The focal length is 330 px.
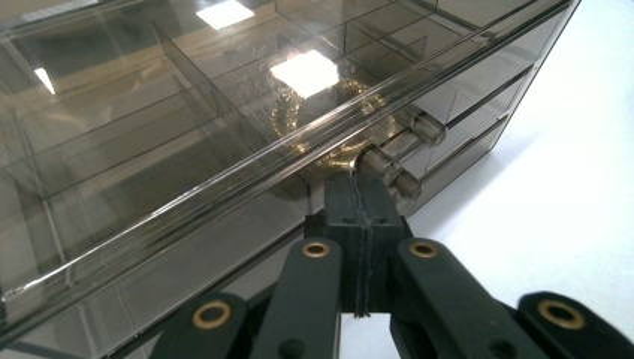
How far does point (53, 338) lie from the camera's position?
69 mm

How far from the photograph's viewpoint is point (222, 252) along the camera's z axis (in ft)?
0.300

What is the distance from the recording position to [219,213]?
8.1 centimetres

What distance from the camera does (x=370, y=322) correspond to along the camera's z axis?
159 millimetres

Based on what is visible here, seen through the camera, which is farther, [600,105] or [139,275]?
[600,105]

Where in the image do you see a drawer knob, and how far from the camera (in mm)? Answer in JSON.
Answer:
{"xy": [377, 162], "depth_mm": 96}

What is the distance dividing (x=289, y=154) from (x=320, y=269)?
3.5 cm

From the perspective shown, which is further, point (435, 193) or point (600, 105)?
point (600, 105)

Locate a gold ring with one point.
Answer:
[329, 124]

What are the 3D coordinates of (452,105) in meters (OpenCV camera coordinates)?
(0.053, -0.029, 0.128)

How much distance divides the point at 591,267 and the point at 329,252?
7.06 inches

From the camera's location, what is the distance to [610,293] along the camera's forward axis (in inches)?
6.49

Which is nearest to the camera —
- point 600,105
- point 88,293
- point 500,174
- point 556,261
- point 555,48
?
point 88,293

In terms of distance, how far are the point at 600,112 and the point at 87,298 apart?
328 millimetres

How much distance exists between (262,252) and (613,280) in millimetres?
186

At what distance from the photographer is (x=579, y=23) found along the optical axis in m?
0.324

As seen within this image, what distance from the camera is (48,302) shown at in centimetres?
6.5

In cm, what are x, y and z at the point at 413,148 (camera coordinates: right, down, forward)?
(3.9, -1.3, 13.3)

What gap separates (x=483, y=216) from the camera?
193 millimetres
